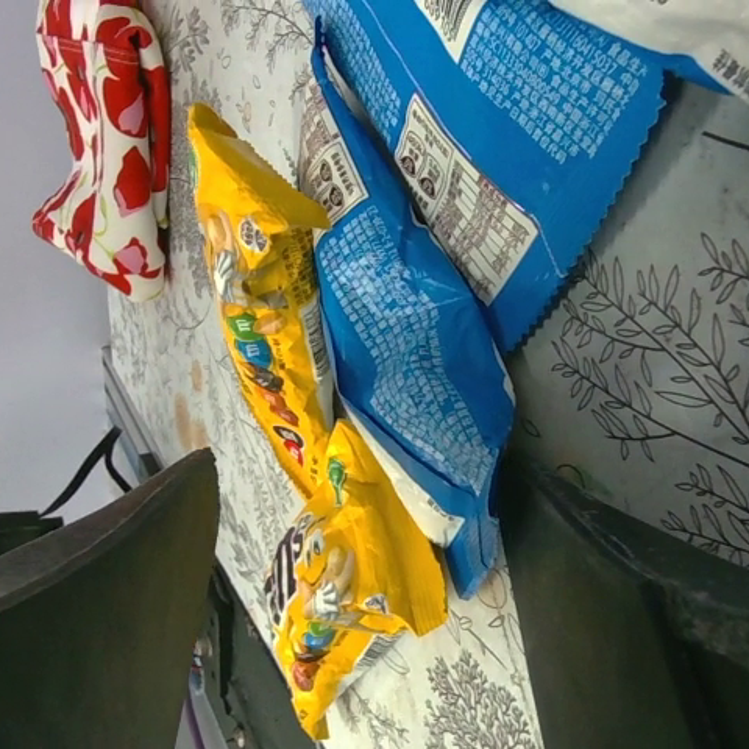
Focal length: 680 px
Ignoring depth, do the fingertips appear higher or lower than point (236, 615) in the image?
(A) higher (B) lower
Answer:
A
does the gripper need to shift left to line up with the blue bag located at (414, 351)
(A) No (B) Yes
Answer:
A
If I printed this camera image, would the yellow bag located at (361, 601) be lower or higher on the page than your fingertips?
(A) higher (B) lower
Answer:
B
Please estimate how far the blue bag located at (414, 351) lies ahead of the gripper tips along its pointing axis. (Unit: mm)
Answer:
15 millimeters
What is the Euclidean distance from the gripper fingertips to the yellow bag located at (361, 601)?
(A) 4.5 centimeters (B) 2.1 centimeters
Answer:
A
